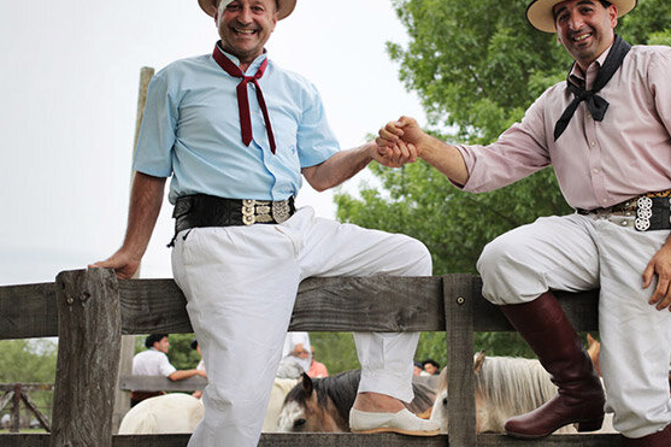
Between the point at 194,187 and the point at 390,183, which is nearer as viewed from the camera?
the point at 194,187

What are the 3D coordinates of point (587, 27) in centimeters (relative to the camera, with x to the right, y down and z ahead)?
(97, -75, 332)

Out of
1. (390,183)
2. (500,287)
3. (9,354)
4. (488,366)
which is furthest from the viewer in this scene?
(9,354)

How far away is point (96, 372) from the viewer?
3128 mm

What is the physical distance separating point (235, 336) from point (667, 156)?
165 centimetres

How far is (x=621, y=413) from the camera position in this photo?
9.37 ft

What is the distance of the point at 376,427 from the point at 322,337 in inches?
1708

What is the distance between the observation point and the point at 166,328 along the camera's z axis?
3211mm

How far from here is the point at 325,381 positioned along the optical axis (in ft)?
22.6

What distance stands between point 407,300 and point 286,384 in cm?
521

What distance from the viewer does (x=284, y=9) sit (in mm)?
3757

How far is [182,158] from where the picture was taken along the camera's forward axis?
11.2 ft

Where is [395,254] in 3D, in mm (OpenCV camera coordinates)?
(234, 121, 3415)

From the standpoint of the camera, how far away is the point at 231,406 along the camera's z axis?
2.98 metres

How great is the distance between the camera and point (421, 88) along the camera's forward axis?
1791cm

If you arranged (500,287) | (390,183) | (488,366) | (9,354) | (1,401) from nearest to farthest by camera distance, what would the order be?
(500,287)
(488,366)
(1,401)
(390,183)
(9,354)

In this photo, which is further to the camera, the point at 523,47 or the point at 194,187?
the point at 523,47

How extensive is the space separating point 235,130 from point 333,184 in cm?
60

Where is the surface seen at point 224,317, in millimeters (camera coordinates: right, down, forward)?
(-374, 319, 3050)

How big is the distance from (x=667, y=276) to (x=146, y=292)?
1.82m

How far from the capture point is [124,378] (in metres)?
10.1

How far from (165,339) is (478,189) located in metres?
9.00

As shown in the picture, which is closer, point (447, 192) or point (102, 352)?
point (102, 352)
